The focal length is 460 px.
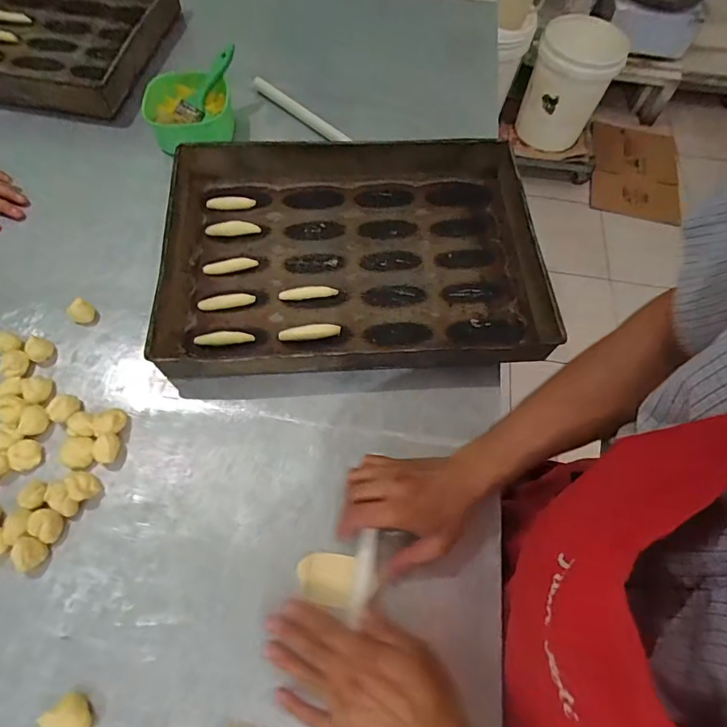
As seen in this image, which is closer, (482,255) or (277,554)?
(277,554)

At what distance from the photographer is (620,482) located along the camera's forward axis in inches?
11.52

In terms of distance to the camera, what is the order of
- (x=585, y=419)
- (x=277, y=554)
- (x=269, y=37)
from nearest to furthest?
(x=585, y=419)
(x=277, y=554)
(x=269, y=37)

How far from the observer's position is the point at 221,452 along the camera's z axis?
54.7 centimetres

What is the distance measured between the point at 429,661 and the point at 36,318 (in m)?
0.629

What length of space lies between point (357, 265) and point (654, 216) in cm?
175.4

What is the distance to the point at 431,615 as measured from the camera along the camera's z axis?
0.482 meters

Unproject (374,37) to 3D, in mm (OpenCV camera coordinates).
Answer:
(27, -792, 1114)

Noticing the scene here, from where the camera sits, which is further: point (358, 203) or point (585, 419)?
point (358, 203)

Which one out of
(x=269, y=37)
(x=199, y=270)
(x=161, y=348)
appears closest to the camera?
(x=161, y=348)

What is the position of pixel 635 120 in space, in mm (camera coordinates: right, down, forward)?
(1203, -1076, 2025)

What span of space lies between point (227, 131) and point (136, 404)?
469mm

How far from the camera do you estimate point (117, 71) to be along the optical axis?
74.7 cm

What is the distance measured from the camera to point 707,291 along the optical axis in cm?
33.5

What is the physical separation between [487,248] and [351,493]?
0.426 meters

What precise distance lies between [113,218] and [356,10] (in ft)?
2.483

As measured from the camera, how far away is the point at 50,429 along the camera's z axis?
546 millimetres

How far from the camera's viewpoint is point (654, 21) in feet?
5.834

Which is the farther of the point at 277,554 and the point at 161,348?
the point at 161,348

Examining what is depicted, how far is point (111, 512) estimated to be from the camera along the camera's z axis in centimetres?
51.2

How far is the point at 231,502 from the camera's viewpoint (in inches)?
20.56

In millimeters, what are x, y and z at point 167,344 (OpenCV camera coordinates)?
(-251, -24, 586)

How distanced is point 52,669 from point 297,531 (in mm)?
264
